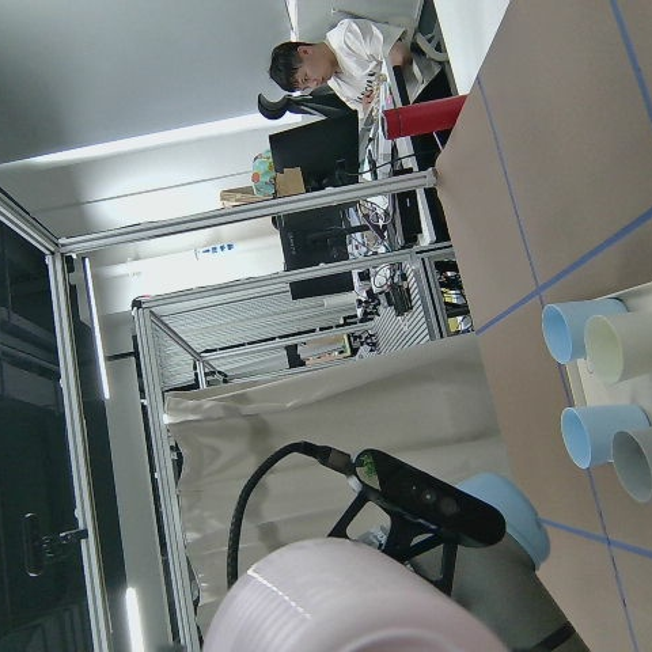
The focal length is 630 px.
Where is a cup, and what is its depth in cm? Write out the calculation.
Position in the image: (591, 427)
Edge pixels: (603, 404), (607, 460)
Size in the image = sqrt((607 - 603)^2 + (460 - 404)^2) = 56 px
Real size ≈ 6.9 cm
Distance = focal length * real size / size in the image = 630 * 6.9 / 56 = 77.6 cm
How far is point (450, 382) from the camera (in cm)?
195.8
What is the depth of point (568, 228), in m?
0.887
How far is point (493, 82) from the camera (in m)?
1.041
